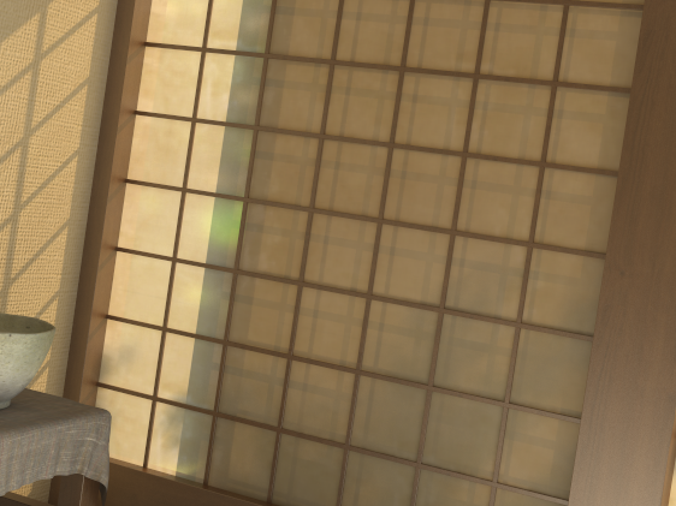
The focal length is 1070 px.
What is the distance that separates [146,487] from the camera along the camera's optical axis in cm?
381

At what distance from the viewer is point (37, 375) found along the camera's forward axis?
12.4ft

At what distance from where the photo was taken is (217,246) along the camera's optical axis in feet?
12.3

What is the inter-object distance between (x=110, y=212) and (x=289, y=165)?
2.32ft

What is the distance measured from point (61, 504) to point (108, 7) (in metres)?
1.73

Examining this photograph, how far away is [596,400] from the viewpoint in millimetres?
3074

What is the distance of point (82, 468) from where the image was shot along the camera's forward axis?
2975mm

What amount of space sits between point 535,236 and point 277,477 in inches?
47.6

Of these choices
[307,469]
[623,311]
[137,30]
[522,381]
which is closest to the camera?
[623,311]

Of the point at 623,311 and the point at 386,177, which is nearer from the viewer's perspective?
the point at 623,311

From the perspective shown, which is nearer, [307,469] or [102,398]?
[307,469]

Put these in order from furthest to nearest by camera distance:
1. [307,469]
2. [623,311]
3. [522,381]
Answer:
[307,469], [522,381], [623,311]

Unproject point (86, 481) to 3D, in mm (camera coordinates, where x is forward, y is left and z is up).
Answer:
(3032, 700, -635)

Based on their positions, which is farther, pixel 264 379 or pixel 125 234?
pixel 125 234

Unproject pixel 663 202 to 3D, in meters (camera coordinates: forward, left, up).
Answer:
(2.99, -0.93, 0.14)

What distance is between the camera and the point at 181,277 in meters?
3.81

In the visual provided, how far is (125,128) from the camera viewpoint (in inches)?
152

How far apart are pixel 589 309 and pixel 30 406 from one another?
163cm

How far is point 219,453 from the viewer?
147 inches

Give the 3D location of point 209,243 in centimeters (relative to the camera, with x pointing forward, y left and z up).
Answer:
(376, 45, 3)

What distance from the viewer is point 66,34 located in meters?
3.62

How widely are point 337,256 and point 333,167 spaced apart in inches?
11.7

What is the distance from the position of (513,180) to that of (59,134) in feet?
5.08
